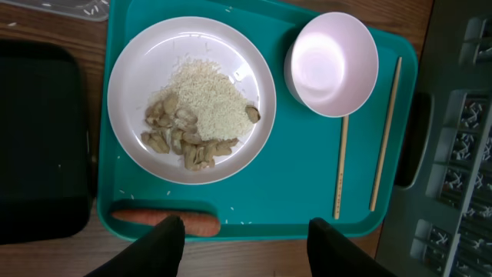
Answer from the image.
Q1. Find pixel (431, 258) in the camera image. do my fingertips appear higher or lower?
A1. higher

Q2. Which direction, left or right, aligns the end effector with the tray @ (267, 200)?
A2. right

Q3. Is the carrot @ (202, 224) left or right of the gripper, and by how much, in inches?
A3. 2.1 in left

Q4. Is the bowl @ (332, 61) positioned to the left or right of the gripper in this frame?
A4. right

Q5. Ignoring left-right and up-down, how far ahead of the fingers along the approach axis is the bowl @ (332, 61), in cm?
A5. 27.7 cm

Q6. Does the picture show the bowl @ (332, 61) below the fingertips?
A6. no

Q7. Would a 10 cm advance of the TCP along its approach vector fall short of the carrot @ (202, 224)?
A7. yes

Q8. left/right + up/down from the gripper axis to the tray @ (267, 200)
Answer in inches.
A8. 1.1 in right, 6.2 in down

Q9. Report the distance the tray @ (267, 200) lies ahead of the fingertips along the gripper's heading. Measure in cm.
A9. 20.4 cm

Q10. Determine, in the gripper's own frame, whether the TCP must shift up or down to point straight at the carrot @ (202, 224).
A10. down

